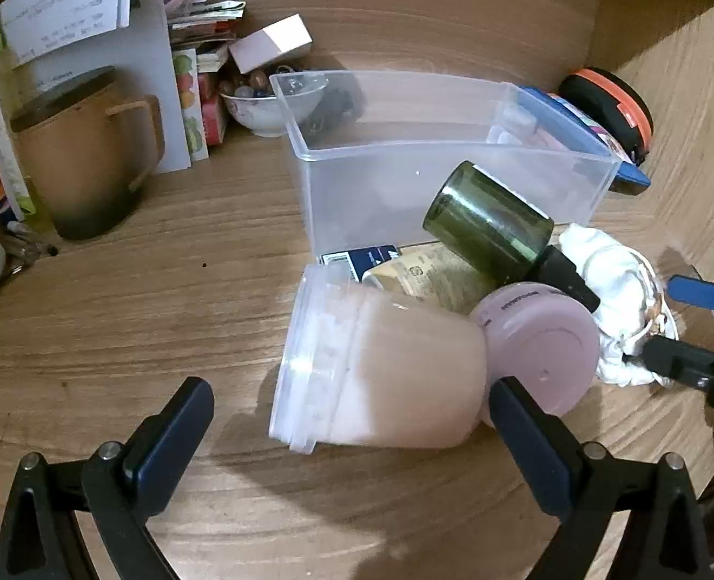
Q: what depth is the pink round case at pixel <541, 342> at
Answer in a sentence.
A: That's 11.4 cm.
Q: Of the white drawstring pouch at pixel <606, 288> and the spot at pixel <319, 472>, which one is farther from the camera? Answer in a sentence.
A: The white drawstring pouch at pixel <606, 288> is further.
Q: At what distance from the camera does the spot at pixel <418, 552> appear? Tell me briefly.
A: 10.3 cm or so.
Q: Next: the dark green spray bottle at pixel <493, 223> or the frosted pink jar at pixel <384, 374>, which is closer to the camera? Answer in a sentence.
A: The frosted pink jar is closer to the camera.
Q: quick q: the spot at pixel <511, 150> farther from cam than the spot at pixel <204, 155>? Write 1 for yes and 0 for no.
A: 0
